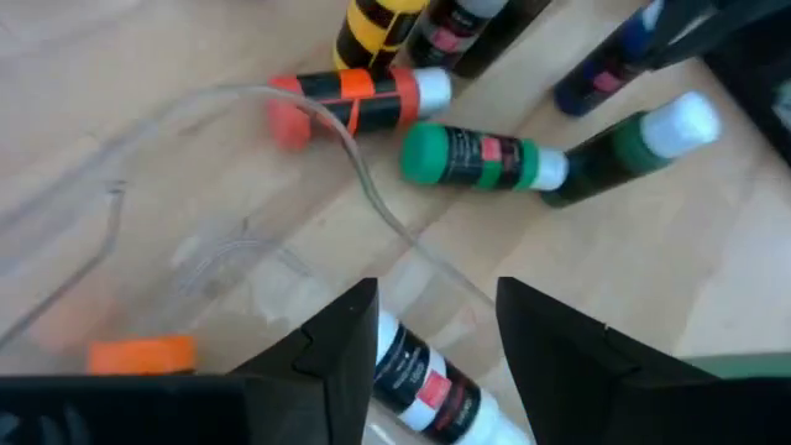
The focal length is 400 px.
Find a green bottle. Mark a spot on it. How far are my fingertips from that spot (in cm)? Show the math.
Where the fingertips would meet: pixel (436, 292), depth ~ 10.9 cm
Green bottle: pixel (451, 155), depth ~ 21.7 cm
Forward = object depth - fingertip depth = 21.7 - 10.9 = 10.8 cm
Right of the fingertips ~ 1.9 cm
Down from the fingertips ~ -5.6 cm
Total distance = sqrt(forward**2 + right**2 + down**2) = sqrt(10.8**2 + 1.9**2 + (-5.6)**2) = 12.3 cm
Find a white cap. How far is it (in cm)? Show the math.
Position in the image: (682, 125)
Edges: (668, 103), (692, 150)
Size in pixels = sqrt((692 - 668)**2 + (150 - 103)**2) = 53 px
Actual size ~ 2.6 cm
Distance = focal length * actual size / size in pixels = 400 * 2.6 / 53 = 19.6 cm
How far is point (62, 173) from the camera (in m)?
0.173
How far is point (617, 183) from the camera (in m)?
0.234
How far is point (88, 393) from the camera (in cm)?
3.5
